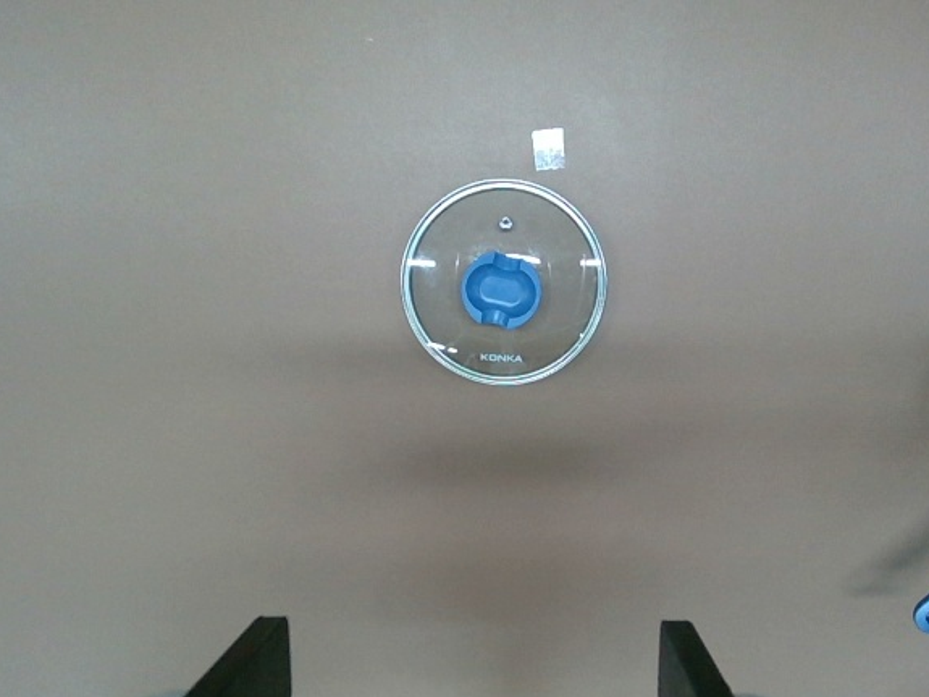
To bring the tool in line with the small white sticker at (x=550, y=149), nudge it right.
Only counting the approach direction, the small white sticker at (x=550, y=149) is forward of the fingertip plane by 356 millimeters.
